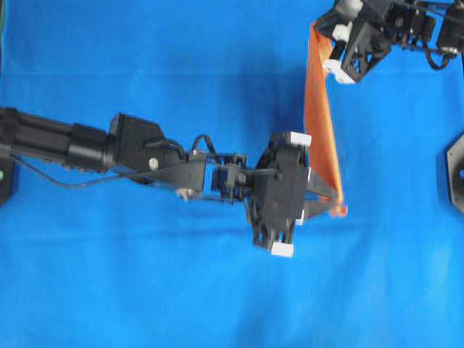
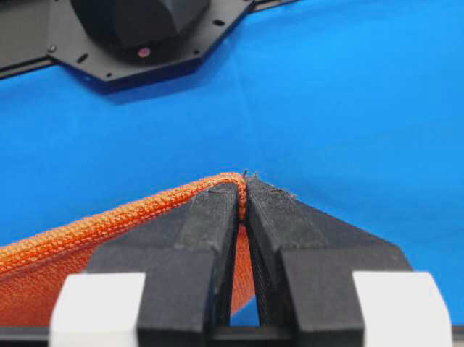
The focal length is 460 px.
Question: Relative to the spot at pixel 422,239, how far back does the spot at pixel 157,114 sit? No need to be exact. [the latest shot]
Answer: 0.09 meters.

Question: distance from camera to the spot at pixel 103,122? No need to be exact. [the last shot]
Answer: 0.38 meters.

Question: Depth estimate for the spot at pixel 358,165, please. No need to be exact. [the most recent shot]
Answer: 0.32 meters.

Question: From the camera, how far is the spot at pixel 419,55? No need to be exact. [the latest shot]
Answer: 0.36 meters.

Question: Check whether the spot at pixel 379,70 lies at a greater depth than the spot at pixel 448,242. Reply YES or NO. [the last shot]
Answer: YES.

